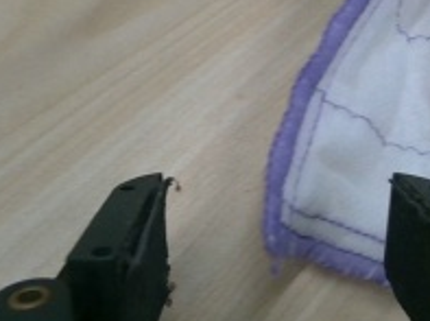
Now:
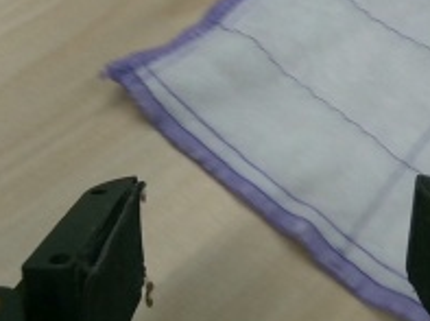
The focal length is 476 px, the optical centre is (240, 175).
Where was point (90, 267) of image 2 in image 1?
on the gripper
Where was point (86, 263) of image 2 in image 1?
on the gripper
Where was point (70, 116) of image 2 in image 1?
out of view
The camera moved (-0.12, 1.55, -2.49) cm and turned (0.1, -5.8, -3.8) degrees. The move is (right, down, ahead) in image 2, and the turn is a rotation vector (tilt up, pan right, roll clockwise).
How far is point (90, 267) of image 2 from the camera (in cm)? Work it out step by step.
In image 1: it moves with the camera, so can't triangulate
Depth by eye ≈ 7.0 cm
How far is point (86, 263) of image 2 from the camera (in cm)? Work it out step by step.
In image 1: it moves with the camera, so can't triangulate
Depth by eye ≈ 7.0 cm
